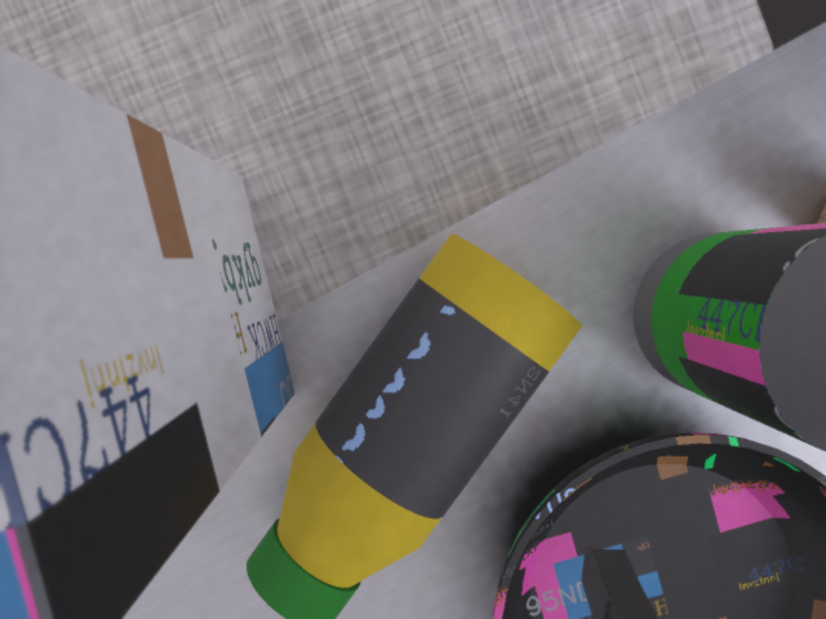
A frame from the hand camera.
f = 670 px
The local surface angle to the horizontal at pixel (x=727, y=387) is 90°.
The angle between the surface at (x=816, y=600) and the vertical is 41°.
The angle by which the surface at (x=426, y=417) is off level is 3°.
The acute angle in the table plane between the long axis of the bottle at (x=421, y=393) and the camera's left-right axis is 54°.
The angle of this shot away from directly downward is 4°.
